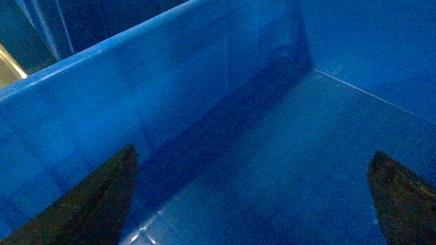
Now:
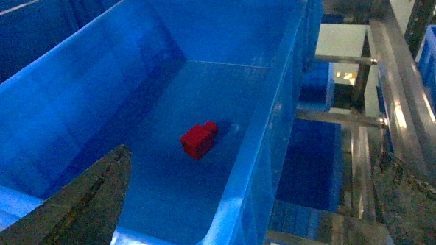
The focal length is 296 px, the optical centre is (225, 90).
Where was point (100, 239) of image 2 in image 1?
on the gripper
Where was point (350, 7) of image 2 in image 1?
out of view
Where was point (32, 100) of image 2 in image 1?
[110, 85]
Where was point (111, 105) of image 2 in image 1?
[204, 103]
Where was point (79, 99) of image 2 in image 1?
[168, 91]
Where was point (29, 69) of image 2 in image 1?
[118, 41]
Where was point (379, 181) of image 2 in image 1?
on the gripper
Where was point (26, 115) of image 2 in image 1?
[96, 104]
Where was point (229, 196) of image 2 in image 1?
out of view
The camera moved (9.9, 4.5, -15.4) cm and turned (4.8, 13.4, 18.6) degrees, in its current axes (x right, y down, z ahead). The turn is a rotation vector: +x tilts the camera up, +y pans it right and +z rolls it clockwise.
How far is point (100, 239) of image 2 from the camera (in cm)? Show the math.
Same point in image 1: it moves with the camera, so can't triangulate
Estimated depth ≈ 8.1 cm
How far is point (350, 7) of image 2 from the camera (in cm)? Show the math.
Same point in image 1: out of view, so can't triangulate
Estimated depth ≈ 87.8 cm
